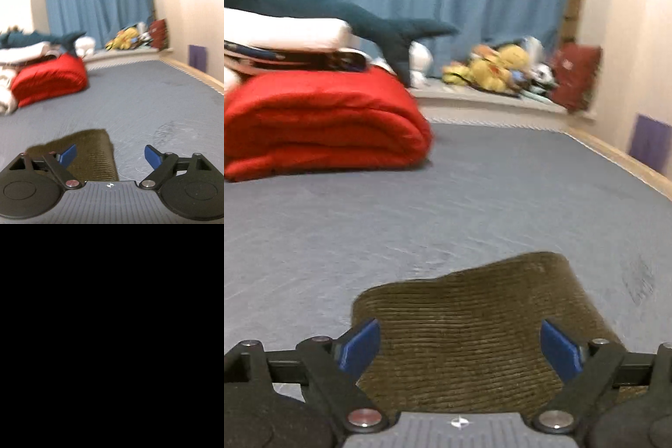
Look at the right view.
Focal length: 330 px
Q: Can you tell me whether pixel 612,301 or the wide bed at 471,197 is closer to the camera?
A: Pixel 612,301 is closer.
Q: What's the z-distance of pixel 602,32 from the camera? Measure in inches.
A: Roughly 56.2 inches from the viewpoint.
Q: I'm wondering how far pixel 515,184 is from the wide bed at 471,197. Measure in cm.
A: Roughly 14.5 centimeters.
